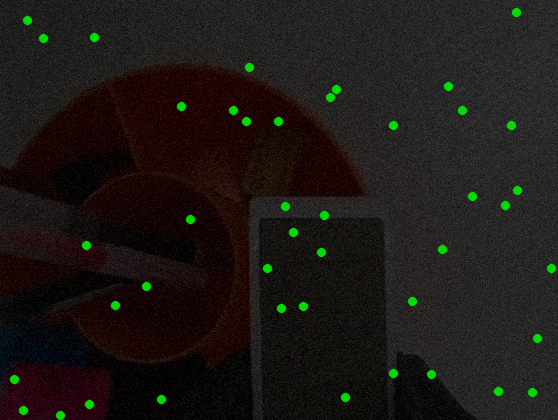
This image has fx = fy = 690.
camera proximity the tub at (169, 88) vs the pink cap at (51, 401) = the pink cap
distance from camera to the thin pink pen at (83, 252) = 21.7 cm
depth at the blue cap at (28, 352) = 23.9 cm
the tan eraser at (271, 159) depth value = 29.6 cm
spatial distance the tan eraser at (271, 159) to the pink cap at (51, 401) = 12.9 cm
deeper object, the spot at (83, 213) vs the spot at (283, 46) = the spot at (283, 46)
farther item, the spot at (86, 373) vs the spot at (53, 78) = the spot at (53, 78)
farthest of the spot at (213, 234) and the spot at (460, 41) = the spot at (460, 41)
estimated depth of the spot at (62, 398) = 23.4 cm
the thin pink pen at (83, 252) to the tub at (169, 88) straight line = 8.0 cm
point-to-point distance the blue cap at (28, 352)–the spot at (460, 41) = 23.2 cm
